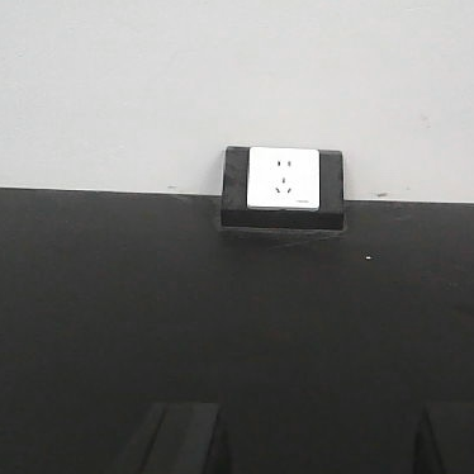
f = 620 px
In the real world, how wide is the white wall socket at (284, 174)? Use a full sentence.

To fit around the white wall socket at (284, 174), the fingers should spread 8.6 centimetres.

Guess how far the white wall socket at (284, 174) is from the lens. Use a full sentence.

Seen from the camera, the white wall socket at (284, 174) lies at a depth of 76.2 centimetres.

